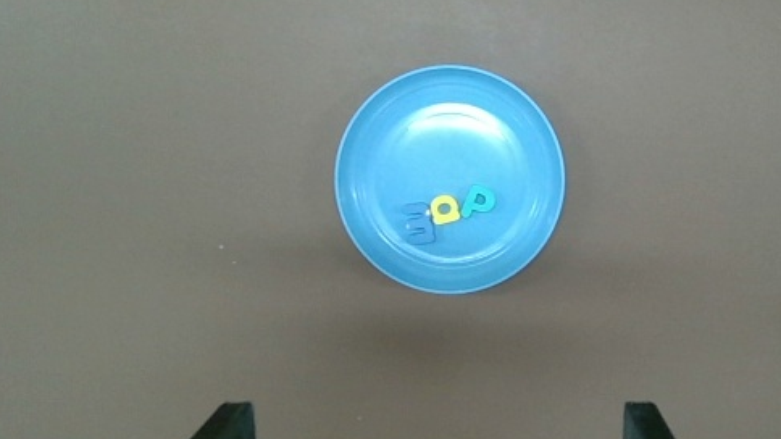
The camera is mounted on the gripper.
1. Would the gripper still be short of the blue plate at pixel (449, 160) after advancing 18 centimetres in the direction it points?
yep
